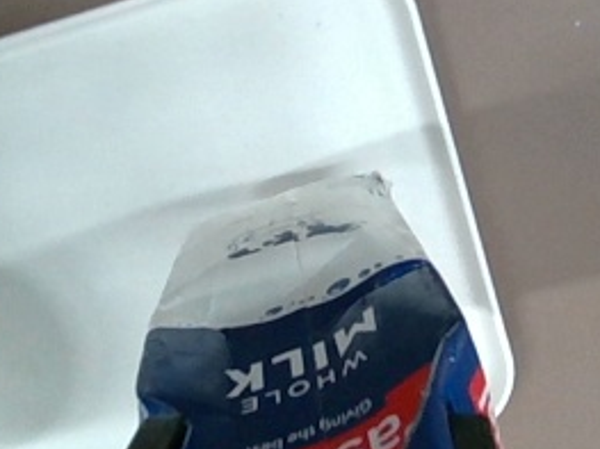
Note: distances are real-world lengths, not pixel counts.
[INFO] the point at (459, 368) / the point at (103, 324) distance: 24 centimeters
[INFO] camera-to-point at (450, 420) distance: 14 centimeters
[INFO] camera-to-point at (432, 290) distance: 17 centimeters
